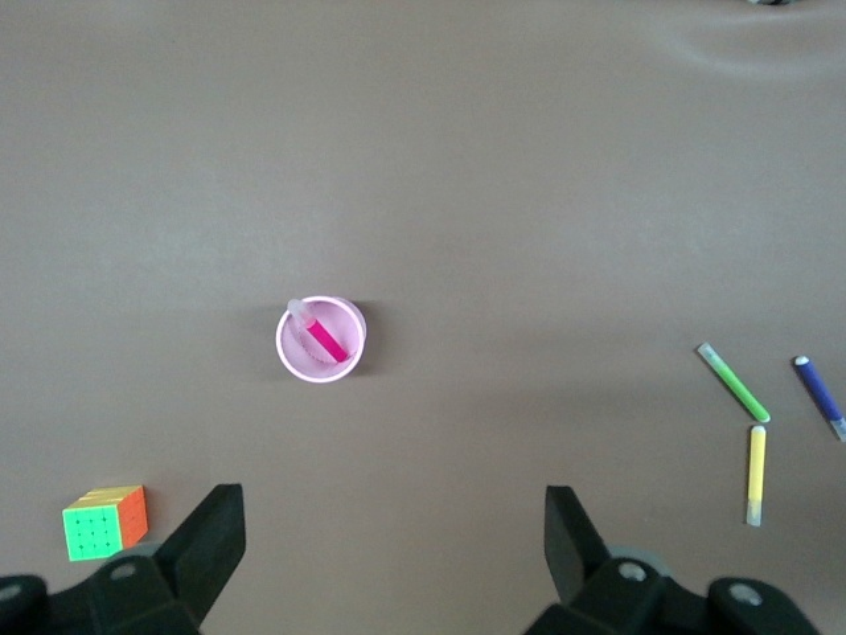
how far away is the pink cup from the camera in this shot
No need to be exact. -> Roughly 23 in
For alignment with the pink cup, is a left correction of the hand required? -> Yes
